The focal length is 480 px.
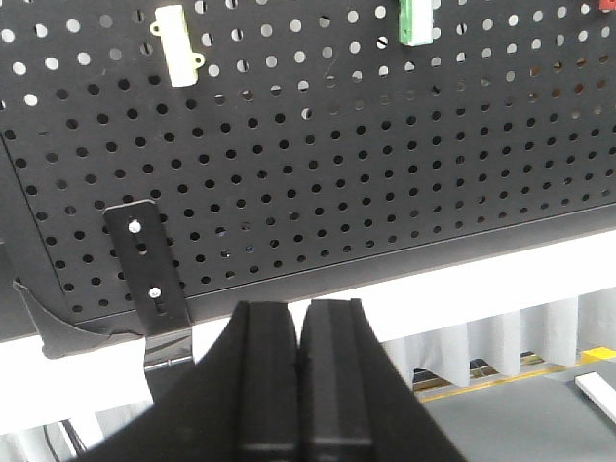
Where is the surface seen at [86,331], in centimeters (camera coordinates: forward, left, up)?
(30.8, 14.1, -6.4)

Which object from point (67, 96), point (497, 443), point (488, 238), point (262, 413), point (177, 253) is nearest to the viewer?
point (262, 413)

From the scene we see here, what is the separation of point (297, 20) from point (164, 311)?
19.7 centimetres

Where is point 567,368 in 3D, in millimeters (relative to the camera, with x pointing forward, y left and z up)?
(1365, -715, -379)

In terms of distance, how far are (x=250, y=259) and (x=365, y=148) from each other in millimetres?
103

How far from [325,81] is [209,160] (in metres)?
0.08

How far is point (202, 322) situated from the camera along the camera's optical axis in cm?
32.6

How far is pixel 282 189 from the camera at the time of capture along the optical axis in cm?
29.7

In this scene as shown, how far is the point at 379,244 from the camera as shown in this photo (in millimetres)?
328

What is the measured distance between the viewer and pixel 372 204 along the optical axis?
0.31 m

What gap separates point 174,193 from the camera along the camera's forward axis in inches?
11.19

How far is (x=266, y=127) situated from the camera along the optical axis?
27.9 centimetres

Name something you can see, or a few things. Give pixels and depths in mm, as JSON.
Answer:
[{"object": "metal bracket", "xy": [143, 265], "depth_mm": 295}, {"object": "cream switch", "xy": [179, 44], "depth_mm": 238}]

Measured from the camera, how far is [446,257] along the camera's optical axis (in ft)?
1.13

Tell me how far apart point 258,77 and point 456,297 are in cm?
19.7

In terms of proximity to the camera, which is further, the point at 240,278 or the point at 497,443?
the point at 497,443

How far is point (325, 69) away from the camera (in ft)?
0.89

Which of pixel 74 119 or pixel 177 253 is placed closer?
pixel 74 119
